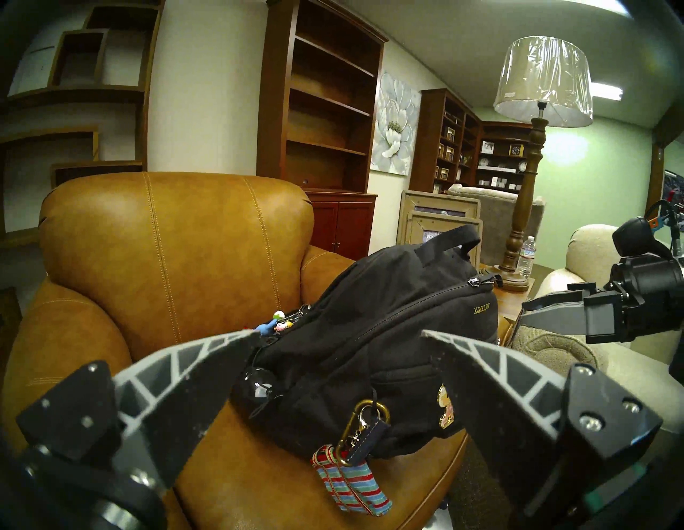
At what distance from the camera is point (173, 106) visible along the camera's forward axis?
131.2 cm

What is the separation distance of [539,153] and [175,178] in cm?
121.6

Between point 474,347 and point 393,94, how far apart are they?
10.207ft

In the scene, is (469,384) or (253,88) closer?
(469,384)

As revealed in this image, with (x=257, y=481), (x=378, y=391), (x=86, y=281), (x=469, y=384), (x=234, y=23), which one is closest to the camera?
(x=469, y=384)

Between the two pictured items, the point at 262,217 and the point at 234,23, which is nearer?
the point at 262,217

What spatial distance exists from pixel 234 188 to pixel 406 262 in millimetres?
645

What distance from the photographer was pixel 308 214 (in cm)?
95.0

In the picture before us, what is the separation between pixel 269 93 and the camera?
1564 mm

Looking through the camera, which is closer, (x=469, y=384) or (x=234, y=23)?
(x=469, y=384)

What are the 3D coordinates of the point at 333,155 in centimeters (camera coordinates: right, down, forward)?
(-5.2, -95.1, 223.9)

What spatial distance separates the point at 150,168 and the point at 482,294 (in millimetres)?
1724

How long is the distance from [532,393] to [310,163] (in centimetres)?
222.6

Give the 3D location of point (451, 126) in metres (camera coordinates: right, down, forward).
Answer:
(1.490, -1.820, 3.256)

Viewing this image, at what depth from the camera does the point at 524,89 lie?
2.372 ft

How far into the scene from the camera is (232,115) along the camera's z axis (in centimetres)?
157.4

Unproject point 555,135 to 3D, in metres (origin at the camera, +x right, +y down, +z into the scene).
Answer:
(3.255, -1.931, 3.315)

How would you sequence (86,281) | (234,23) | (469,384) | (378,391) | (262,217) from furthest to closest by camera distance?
(234,23)
(262,217)
(86,281)
(378,391)
(469,384)

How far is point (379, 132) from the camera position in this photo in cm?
257.8

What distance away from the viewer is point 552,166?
3449 mm

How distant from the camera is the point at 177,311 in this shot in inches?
22.87

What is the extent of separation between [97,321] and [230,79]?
166.7 cm

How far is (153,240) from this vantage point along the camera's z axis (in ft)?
1.856
